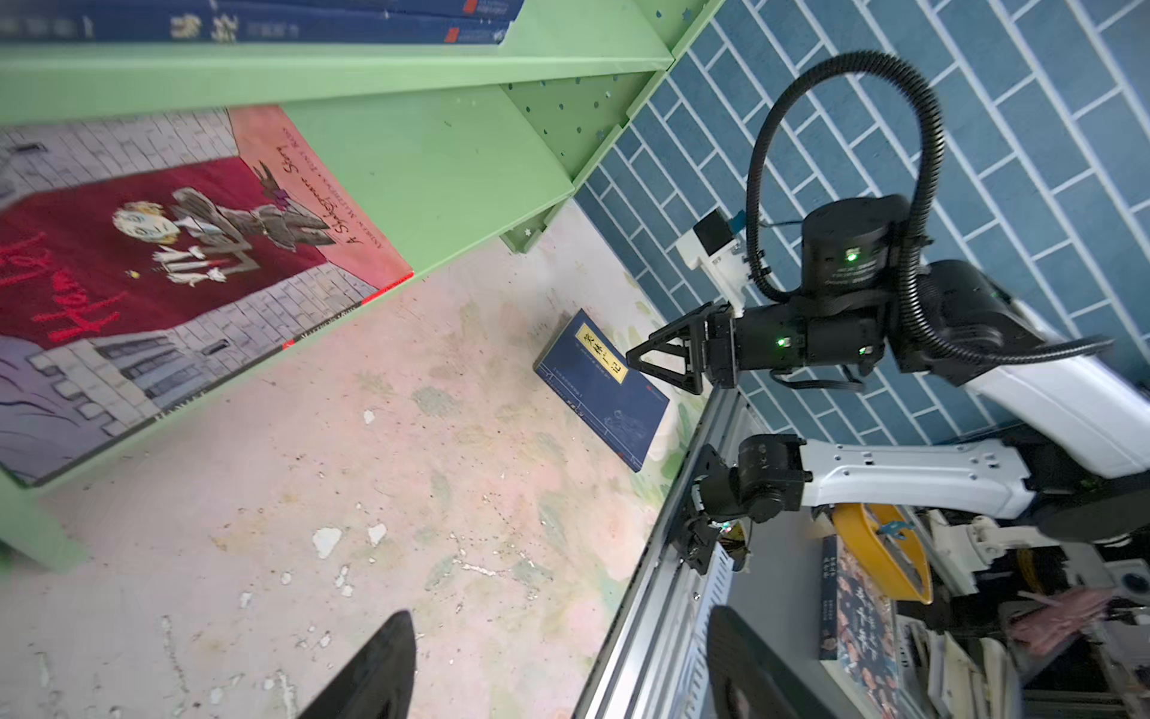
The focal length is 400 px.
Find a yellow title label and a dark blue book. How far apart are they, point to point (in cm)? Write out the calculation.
Yellow title label: pixel (593, 343), depth: about 56.3 cm
Dark blue book: pixel (608, 393), depth: about 54.2 cm
Gap in the image plane: about 6.8 cm
Depth gap = 56.3 - 54.2 = 2.1 cm
Distance = sqrt(gap in the image plane^2 + depth gap^2) = sqrt(6.8^2 + 2.1^2) = 7.1 cm
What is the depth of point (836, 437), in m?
0.760
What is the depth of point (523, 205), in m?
0.401
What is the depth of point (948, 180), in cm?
52.8
